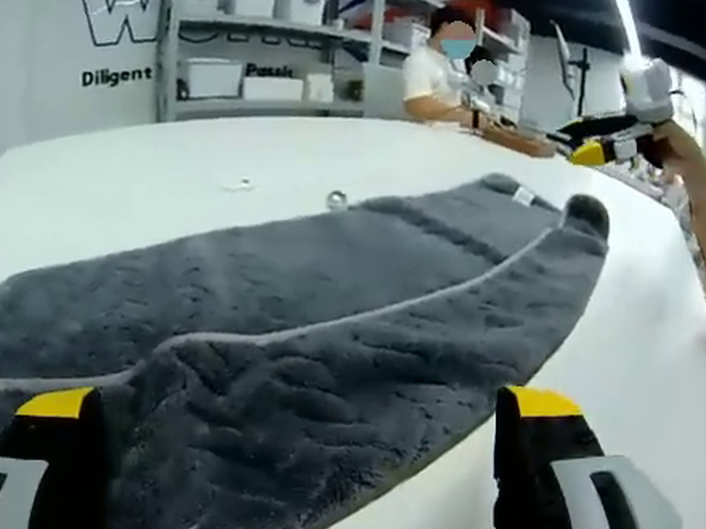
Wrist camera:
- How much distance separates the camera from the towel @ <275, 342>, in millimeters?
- Approximately 171 millimeters
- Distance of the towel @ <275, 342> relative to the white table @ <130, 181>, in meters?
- Approximately 0.336 meters
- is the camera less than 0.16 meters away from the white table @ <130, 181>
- No
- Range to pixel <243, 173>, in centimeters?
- Approximately 42.5 centimeters
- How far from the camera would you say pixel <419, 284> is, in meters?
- Approximately 0.244 meters
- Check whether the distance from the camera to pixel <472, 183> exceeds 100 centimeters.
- No
